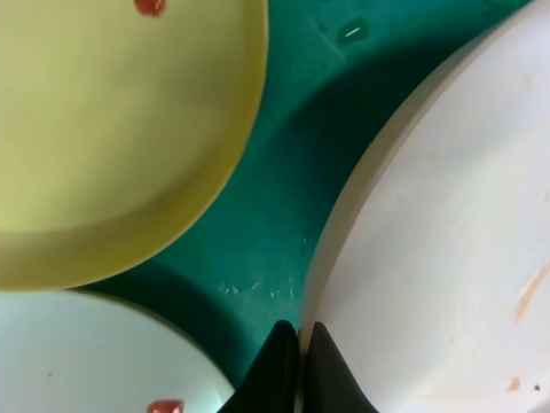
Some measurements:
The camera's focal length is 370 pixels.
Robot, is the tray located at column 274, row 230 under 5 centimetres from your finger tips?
No.
